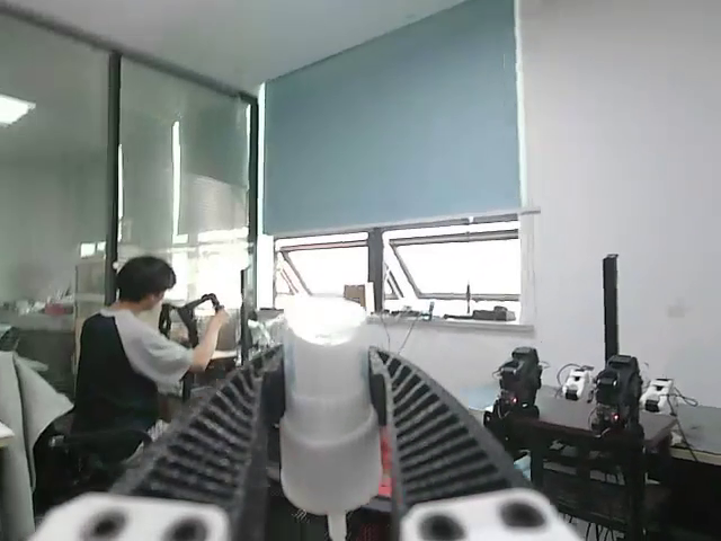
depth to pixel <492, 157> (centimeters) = 207
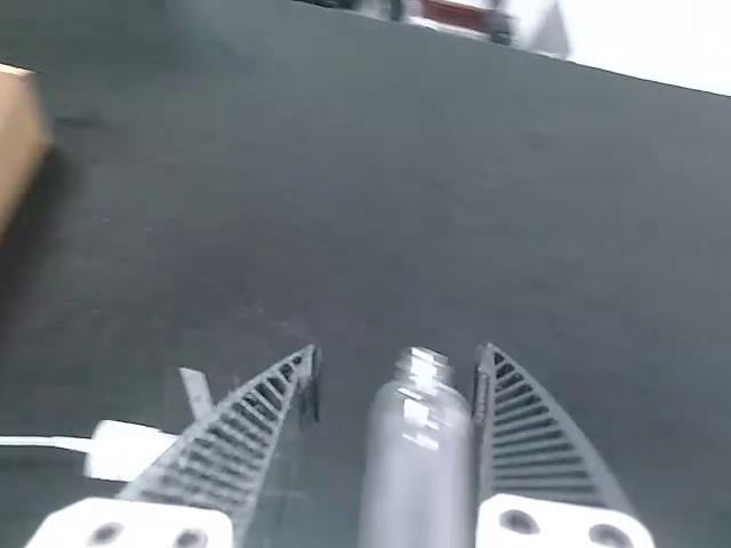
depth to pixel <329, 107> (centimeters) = 33
